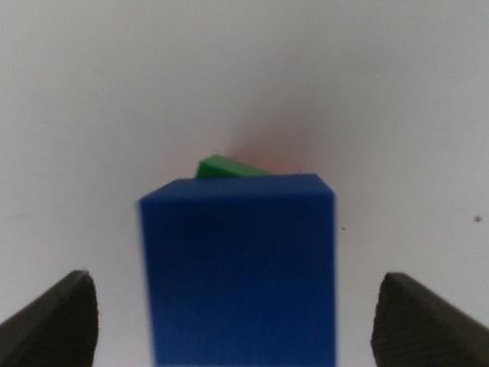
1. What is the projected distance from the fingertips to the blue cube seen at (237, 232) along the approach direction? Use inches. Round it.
1
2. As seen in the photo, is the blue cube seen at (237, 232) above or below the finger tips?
above
